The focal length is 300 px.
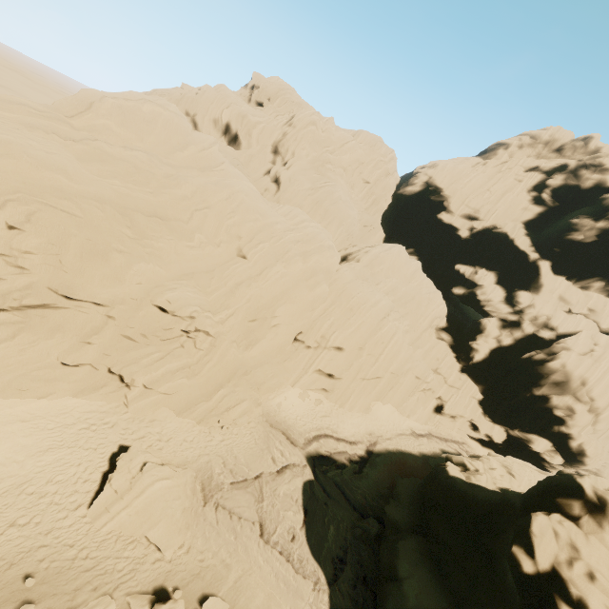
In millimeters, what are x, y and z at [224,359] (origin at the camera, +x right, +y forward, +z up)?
(-5624, 21297, -3827)

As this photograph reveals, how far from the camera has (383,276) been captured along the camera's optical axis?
3525 centimetres

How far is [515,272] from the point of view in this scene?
123 ft

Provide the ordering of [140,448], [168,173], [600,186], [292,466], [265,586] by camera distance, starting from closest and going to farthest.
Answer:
[265,586], [140,448], [292,466], [168,173], [600,186]

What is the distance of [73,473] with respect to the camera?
1396cm

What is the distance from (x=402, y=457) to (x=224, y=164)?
2926cm

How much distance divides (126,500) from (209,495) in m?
4.07

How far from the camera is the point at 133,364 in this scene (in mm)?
17828

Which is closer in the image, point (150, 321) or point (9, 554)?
point (9, 554)

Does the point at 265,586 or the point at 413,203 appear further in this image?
the point at 413,203

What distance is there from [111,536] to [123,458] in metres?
3.03

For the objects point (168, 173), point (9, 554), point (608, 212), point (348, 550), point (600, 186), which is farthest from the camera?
point (600, 186)

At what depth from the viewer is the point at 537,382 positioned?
1268 inches

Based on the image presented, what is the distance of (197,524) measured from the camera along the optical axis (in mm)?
14398

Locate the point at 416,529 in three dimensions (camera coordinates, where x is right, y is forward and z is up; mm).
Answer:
(6948, 18922, -13984)

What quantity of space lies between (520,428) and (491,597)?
2496 centimetres

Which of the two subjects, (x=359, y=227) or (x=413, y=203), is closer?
(x=359, y=227)

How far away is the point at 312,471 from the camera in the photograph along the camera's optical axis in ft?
66.9

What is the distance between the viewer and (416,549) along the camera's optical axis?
16.7m

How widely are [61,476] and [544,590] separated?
64.1ft

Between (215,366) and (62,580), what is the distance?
12.0 m

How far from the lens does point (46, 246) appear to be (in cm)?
1427

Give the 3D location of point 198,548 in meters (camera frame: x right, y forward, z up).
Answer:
(-4.74, 13.59, -10.90)
